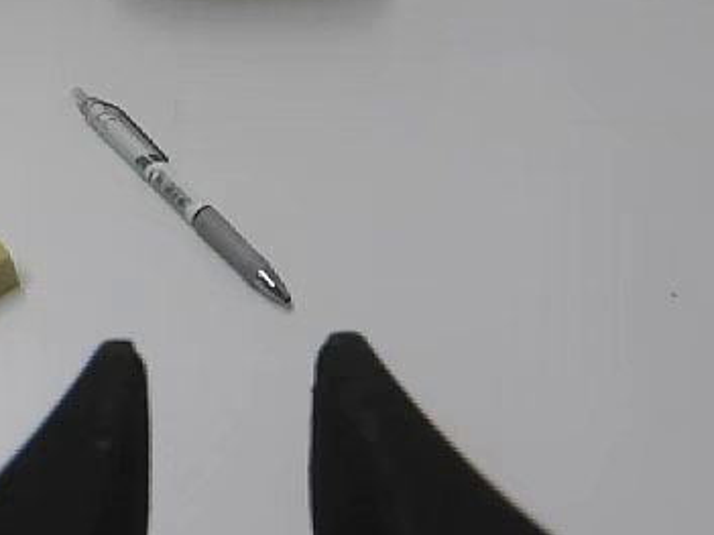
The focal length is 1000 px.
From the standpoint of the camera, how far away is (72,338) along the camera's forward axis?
1.219ft

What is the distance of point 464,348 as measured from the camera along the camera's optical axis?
0.39 meters

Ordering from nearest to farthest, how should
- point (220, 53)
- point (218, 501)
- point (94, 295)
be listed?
point (218, 501) < point (94, 295) < point (220, 53)

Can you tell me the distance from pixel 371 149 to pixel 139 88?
110 mm

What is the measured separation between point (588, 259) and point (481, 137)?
0.243 ft

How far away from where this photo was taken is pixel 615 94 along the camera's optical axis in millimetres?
478

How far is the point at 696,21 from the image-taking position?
51.3 cm

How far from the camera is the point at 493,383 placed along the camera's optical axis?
384 mm

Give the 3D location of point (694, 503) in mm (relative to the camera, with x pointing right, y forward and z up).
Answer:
(115, 368, -81)

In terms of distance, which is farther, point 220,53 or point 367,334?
point 220,53

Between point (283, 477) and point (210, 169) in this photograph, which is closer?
point (283, 477)

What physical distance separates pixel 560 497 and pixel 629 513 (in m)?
0.02

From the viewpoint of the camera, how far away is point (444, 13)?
1.635ft

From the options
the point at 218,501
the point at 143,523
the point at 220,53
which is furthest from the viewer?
the point at 220,53

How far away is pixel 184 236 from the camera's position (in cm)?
40.5

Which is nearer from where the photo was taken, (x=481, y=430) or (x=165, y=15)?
(x=481, y=430)

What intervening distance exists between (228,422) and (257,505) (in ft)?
0.10

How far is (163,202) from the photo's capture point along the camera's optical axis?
16.28 inches

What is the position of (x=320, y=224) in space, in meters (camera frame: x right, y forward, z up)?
(-0.015, 0.416, 0.018)

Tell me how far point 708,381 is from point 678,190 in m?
0.09

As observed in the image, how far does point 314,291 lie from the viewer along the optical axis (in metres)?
0.40

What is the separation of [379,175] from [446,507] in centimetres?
35.5

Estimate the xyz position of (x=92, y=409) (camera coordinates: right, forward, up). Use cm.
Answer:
(-2.6, 9.7, -1.4)
